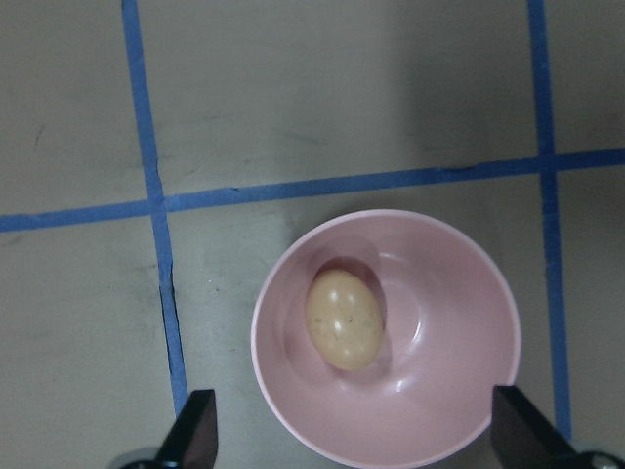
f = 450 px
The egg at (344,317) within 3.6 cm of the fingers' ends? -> no
